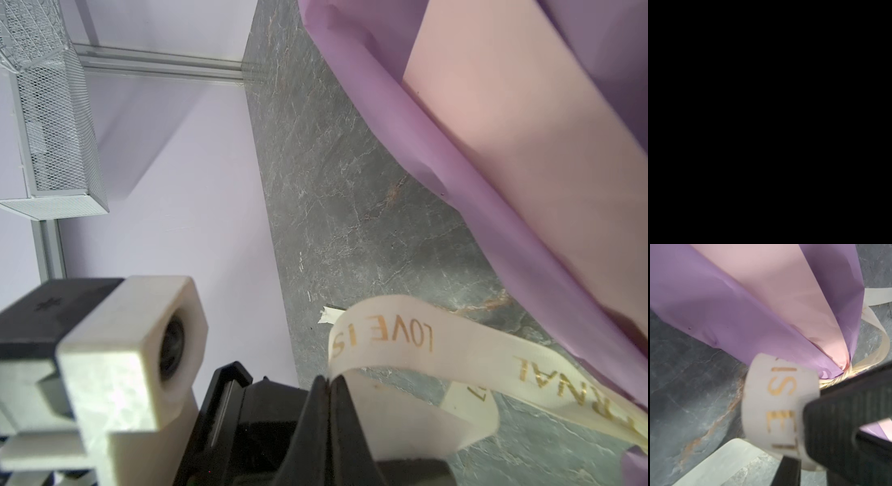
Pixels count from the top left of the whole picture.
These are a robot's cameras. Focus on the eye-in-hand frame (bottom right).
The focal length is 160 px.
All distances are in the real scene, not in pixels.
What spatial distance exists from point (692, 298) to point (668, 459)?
129 millimetres

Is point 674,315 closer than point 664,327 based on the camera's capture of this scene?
Yes

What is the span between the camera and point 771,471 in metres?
0.188

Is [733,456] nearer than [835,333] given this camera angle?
No

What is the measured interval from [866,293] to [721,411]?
23.6 centimetres

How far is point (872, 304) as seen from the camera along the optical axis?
217 millimetres

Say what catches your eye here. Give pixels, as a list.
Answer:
- ribbon (775, 406)

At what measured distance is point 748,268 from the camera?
11.4 cm

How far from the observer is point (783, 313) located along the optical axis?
125 millimetres

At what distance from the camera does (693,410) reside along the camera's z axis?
0.556ft

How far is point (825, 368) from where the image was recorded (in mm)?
142

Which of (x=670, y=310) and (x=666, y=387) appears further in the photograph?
(x=666, y=387)

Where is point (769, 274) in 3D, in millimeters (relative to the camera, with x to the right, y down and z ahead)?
(0, -60, 115)

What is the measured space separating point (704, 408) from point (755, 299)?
10.8 centimetres

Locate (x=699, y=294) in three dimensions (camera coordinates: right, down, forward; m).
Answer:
(-0.042, -0.041, 0.112)

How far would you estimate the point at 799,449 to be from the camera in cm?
6.5

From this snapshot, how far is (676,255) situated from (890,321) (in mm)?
273

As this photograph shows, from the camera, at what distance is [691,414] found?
0.556 ft
